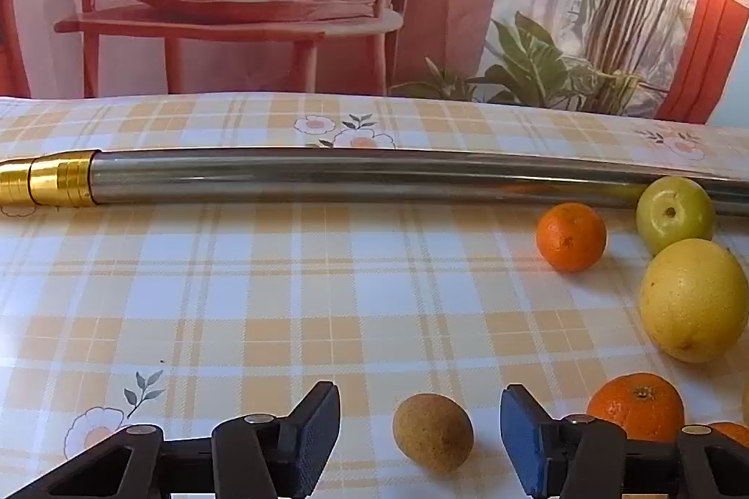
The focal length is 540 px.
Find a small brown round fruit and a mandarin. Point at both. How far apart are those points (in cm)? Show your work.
Small brown round fruit: at (433, 434), depth ~ 17.4 cm
Mandarin: at (638, 405), depth ~ 18.0 cm
Difference in the image plane ~ 7.6 cm
Depth difference = 18.0 - 17.4 = 0.6 cm
Total distance = sqrt(difference in the image plane**2 + depth difference**2) = sqrt(7.6**2 + 0.6**2) = 7.6 cm
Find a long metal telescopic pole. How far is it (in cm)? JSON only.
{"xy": [355, 178], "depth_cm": 27.3}
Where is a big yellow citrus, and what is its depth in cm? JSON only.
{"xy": [694, 300], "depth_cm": 20.7}
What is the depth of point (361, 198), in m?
0.281
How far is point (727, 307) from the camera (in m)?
0.204
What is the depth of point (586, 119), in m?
0.413
